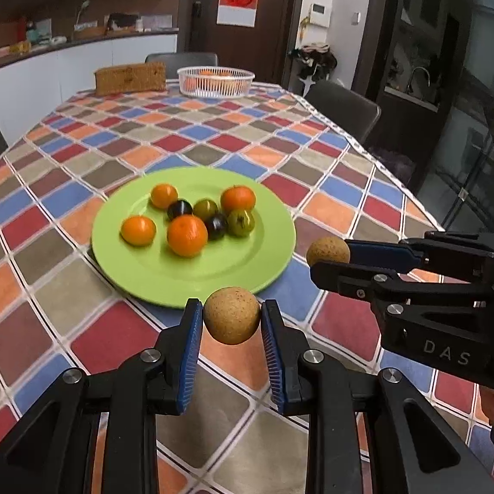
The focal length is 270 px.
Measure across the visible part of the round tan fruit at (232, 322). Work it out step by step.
Actual size ≈ 2.8 cm
Opposite edges: (232, 286), (232, 345)
Size in pixels = 345 - 286 = 59 px
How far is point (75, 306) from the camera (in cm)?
20.9
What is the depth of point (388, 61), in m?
1.324
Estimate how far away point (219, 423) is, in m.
0.156
